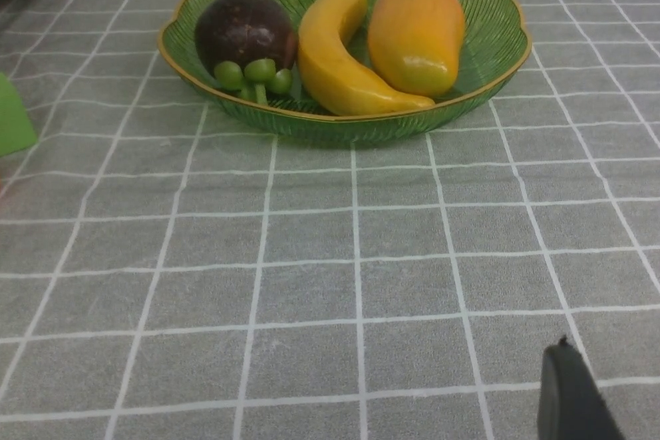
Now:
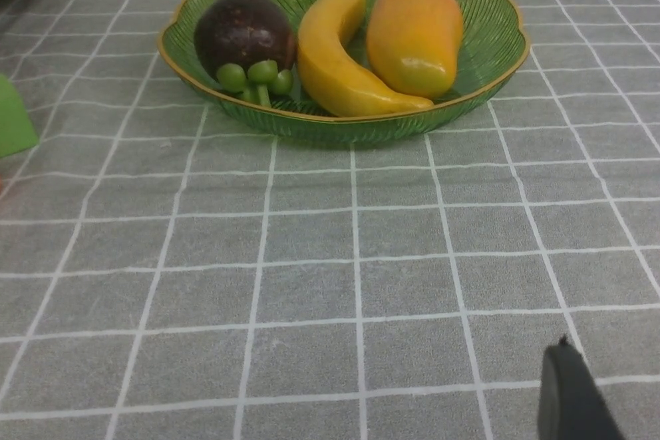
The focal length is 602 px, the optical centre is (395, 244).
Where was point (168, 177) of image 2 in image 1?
[168, 176]
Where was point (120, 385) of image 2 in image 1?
[119, 387]
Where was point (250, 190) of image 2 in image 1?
[250, 189]
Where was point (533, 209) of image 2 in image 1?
[535, 209]
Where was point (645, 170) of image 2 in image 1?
[648, 169]
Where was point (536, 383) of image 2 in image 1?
[537, 385]
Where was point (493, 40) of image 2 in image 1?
[494, 38]
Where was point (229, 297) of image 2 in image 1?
[229, 297]
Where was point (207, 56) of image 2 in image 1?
[207, 54]
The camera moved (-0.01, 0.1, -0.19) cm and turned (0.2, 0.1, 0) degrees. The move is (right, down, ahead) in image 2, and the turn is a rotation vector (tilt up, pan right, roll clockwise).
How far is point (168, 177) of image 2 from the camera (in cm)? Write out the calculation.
Match in image 1: (168, 176)
Lens distortion: small
With the camera's turn undone = (168, 176) rotated by (-0.2, -0.1, 0) degrees = (167, 178)
Parallax in x = 167 - 168 = -1 px, too small to triangulate
Depth by eye ≈ 34.6 cm
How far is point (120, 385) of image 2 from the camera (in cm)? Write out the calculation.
Match in image 1: (119, 387)
Lens distortion: small
With the camera's turn undone = (119, 387) rotated by (-0.2, -0.1, 0) degrees = (117, 389)
Parallax in y = 389 - 385 = 4 px, too small to triangulate
Depth by eye ≈ 24.5 cm
